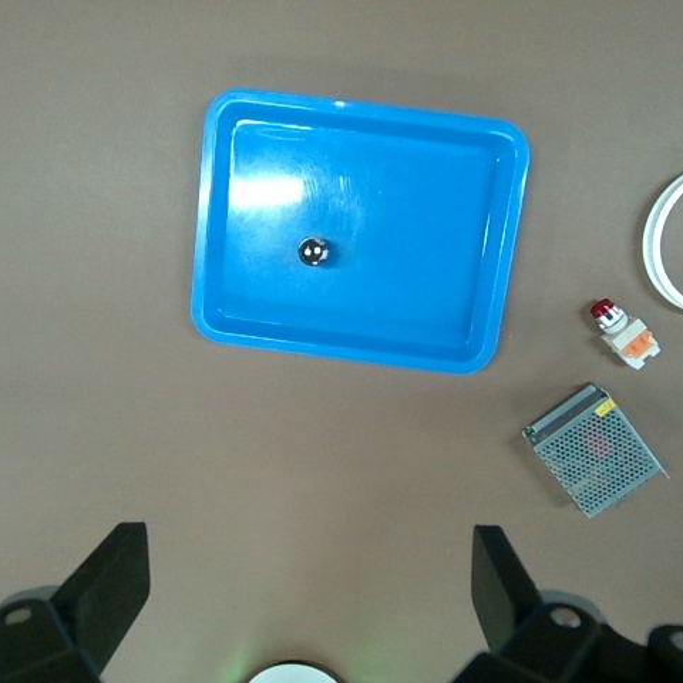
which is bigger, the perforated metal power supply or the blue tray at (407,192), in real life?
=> blue tray
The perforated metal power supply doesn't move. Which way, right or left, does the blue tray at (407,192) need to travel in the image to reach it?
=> right
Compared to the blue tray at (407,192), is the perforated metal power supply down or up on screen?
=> down
